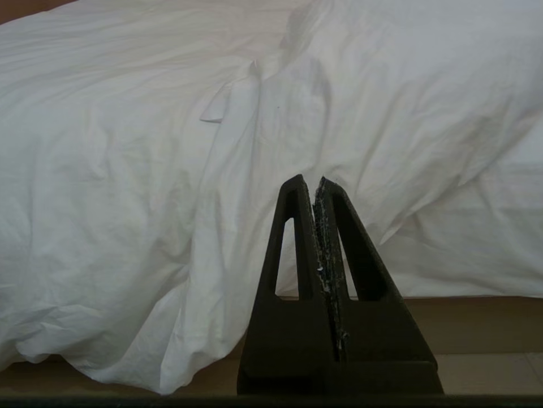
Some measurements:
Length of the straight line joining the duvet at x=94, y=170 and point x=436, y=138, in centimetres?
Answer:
41.4 cm.
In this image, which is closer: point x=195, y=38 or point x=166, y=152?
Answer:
Point x=166, y=152.
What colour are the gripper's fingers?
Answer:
Black
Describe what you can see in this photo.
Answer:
A closed gripper points towards a bed covered with rumpled bedding. The fabric hangs down over the side in loose folds, and a bit of floor shows near the bottom of the picture.
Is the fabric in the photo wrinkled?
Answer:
Yes, the fabric has many creases and folds.
